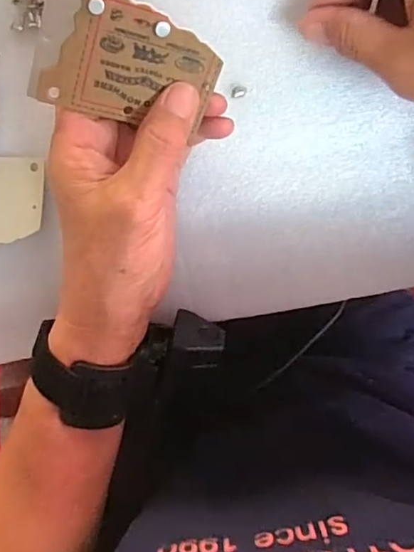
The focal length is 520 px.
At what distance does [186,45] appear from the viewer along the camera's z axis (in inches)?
8.79

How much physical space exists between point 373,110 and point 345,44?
0.169 feet

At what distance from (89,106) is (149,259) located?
79mm

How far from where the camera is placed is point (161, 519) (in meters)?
0.27

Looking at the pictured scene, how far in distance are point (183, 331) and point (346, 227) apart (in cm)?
10.7

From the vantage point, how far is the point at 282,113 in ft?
0.93

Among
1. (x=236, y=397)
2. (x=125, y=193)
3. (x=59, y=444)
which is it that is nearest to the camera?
(x=125, y=193)

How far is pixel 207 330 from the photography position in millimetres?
290

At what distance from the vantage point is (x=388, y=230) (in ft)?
0.97

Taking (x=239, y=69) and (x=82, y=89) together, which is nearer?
(x=82, y=89)

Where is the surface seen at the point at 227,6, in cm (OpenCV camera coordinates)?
(1.2, -15.4, 27.8)

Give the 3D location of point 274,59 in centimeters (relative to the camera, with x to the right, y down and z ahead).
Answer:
(3.8, -12.2, 28.1)

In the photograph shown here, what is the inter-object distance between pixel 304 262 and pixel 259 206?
0.04 meters

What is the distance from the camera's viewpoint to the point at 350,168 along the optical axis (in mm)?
288

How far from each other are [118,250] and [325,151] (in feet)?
0.44

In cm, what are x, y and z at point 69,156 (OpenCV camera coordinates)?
(-6.4, -5.6, 23.1)

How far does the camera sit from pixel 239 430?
32.0 cm

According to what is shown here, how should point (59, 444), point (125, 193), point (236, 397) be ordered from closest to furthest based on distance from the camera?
point (125, 193), point (59, 444), point (236, 397)

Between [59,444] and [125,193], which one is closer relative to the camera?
[125,193]

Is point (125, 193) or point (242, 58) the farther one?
point (242, 58)

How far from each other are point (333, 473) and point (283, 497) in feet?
0.10

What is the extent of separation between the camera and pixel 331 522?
0.813 feet

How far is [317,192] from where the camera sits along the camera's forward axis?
28.9cm
